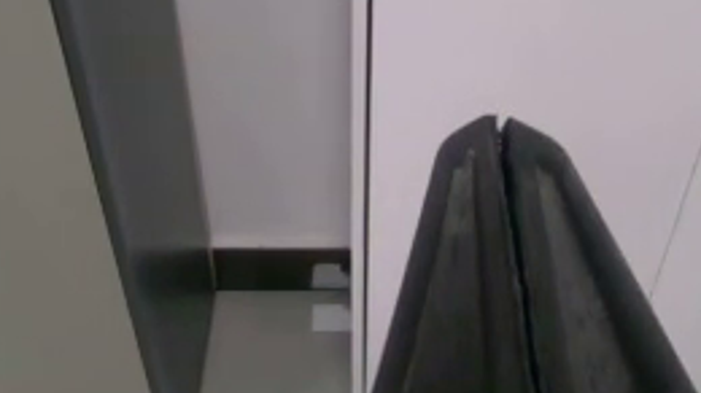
the spot at (x=176, y=28) camera range	32.4 inches.
depth to the spot at (x=179, y=364)	33.7 inches.
the spot at (x=634, y=63) depth	22.1 inches.
the spot at (x=618, y=36) or the spot at (x=214, y=165) nearer camera	The spot at (x=618, y=36).
the spot at (x=481, y=74) vs the spot at (x=133, y=57) nearer	The spot at (x=481, y=74).
true distance the spot at (x=179, y=364) to the spot at (x=618, y=36)	20.6 inches.
the spot at (x=214, y=165) to the spot at (x=133, y=57) straight line	11.1 inches.
